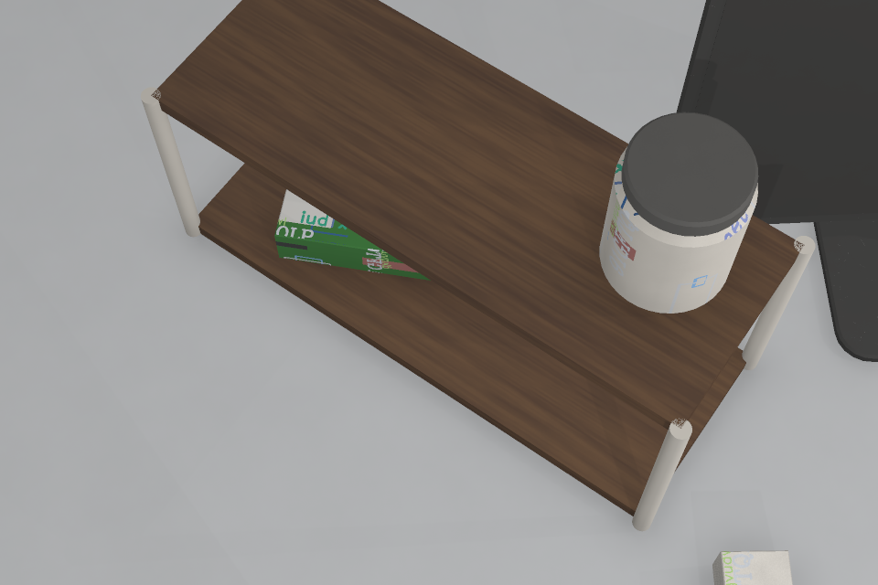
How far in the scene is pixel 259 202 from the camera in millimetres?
1139

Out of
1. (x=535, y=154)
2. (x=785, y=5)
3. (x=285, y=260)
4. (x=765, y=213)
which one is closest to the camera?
(x=785, y=5)

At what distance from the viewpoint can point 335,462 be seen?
3.457 ft

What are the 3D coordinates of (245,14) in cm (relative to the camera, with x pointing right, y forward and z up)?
(-13.7, 100.3, 19.8)

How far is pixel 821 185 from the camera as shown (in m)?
1.000

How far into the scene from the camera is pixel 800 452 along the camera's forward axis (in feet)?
3.466

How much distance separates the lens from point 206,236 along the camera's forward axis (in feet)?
3.730

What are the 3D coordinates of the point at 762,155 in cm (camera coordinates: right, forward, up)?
(22.0, 96.1, 9.3)

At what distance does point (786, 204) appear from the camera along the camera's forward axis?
1.023m

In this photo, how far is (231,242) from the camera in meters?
1.123

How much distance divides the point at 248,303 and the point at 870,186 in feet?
1.565

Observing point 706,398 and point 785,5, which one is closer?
point 785,5

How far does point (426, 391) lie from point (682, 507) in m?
0.210

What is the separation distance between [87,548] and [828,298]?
59.6cm

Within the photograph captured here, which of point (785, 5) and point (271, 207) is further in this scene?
point (271, 207)

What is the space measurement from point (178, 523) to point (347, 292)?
21.9 centimetres

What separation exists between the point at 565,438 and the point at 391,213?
23.5 cm

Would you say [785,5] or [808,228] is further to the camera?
[808,228]

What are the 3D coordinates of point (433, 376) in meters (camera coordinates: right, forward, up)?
(-0.004, 1.071, -0.063)

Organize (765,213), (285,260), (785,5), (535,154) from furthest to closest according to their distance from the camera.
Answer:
(285,260)
(765,213)
(535,154)
(785,5)

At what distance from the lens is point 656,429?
1.052m

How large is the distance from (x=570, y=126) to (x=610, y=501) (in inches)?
11.04

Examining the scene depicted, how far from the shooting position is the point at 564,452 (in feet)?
3.424
